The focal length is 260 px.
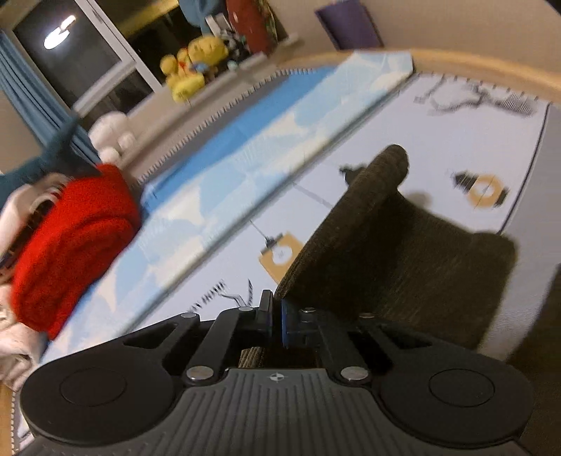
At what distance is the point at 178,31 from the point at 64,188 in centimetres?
154.7

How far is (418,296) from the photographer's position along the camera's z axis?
215 mm

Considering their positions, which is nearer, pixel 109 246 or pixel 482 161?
pixel 482 161

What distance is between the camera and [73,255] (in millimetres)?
561

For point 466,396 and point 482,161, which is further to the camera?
point 482,161

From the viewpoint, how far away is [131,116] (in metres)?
1.549

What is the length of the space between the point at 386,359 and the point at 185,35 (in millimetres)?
2168

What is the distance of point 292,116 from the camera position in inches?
25.10

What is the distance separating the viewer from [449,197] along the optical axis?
0.269 m

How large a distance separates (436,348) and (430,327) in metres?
0.154

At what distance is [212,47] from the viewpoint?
94.2 centimetres

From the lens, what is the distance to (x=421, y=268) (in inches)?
9.04

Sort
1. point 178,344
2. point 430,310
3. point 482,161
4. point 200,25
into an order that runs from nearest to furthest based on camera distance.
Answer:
point 178,344
point 430,310
point 482,161
point 200,25

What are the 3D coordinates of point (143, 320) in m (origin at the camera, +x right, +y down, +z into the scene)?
(-0.254, 0.157, 0.430)

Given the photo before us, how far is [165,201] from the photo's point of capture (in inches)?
26.87

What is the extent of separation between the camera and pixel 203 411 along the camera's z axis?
0.043 metres

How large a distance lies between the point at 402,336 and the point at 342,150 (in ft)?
1.353

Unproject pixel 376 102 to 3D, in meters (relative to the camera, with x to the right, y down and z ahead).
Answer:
(0.209, -0.285, 0.472)

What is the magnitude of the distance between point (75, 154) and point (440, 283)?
967mm

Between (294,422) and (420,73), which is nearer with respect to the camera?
(294,422)

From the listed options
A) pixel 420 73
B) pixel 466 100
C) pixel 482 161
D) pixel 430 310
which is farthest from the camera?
pixel 420 73

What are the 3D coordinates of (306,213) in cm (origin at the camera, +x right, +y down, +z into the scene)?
(4.4, -3.5, 38.4)

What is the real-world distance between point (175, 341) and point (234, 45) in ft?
4.467
